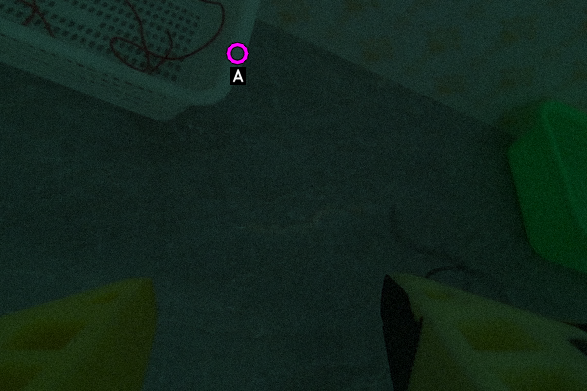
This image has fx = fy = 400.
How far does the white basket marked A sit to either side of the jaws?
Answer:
30 mm left.
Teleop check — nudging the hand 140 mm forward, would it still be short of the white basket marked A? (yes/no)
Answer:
Yes.
